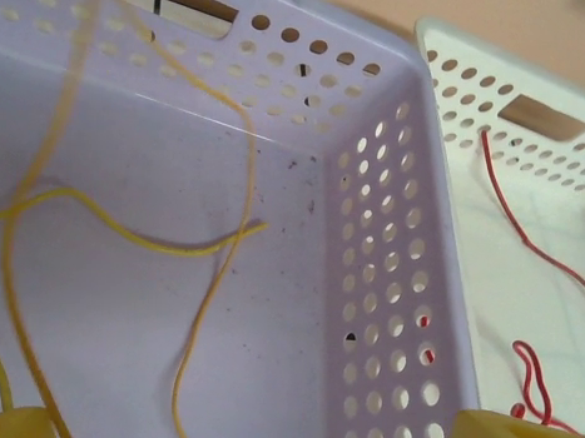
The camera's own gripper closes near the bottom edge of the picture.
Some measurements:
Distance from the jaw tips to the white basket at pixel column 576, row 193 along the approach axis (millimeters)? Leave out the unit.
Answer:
295
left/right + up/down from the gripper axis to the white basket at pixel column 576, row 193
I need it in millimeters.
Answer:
right by 255, then down by 55
